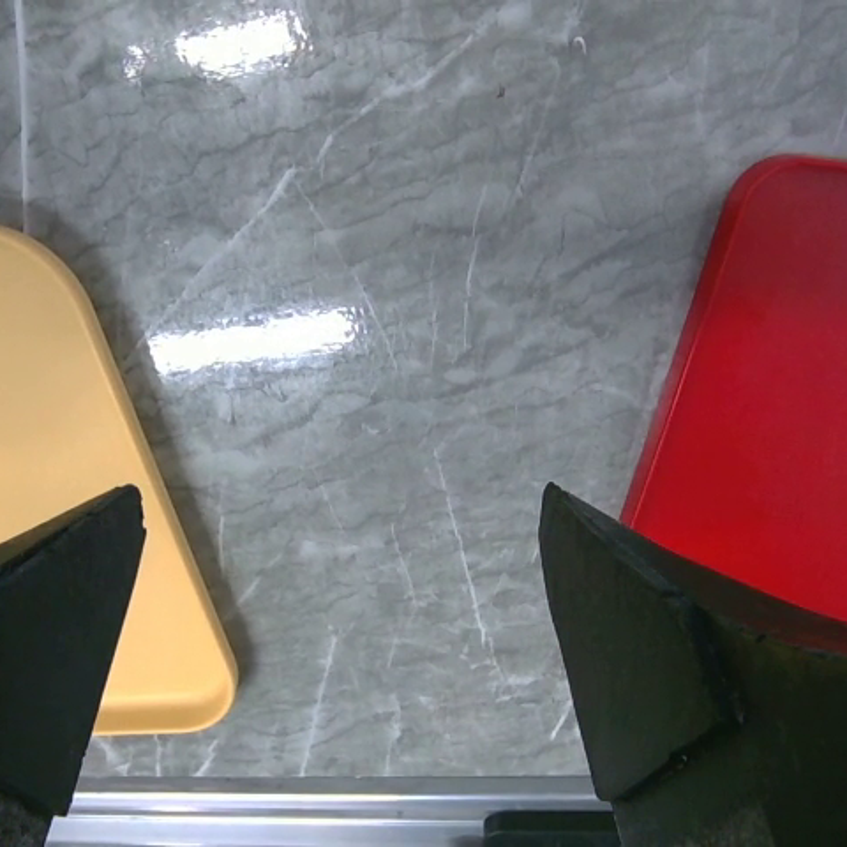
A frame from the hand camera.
From the camera's view, is my hand to the right of the red lid at (789,389)?

no

i'm wondering: would 3.7 in forward take the fingertips past the red lid at (789,389)?

yes

